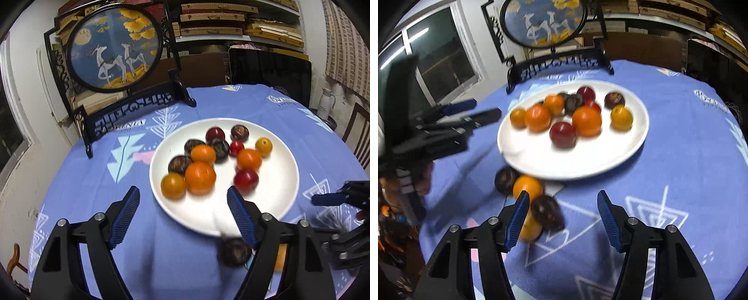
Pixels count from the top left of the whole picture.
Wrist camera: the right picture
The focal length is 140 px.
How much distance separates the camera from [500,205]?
0.182 m

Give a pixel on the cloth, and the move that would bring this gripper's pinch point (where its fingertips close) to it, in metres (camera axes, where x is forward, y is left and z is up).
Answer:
(679, 161), offset (0.030, -0.168, 0.029)

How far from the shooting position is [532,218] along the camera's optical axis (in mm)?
136

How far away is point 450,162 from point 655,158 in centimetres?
43.8

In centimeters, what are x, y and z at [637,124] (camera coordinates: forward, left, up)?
(19.4, -11.3, 5.0)

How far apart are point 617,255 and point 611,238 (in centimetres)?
6.7

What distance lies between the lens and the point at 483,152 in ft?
0.879

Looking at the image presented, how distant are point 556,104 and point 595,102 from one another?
2.71 inches

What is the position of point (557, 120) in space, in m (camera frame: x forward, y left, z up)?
(0.267, 0.012, 0.071)

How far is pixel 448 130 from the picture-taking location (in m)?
0.096

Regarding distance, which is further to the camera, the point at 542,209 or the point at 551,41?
the point at 551,41

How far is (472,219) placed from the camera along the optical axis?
17.1 cm

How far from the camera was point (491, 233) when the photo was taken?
0.205ft

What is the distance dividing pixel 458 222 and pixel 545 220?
16.6cm

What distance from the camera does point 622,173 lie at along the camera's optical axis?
0.575ft

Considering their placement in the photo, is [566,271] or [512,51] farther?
[512,51]

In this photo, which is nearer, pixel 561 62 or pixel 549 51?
pixel 561 62

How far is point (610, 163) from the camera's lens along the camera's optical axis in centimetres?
14.9
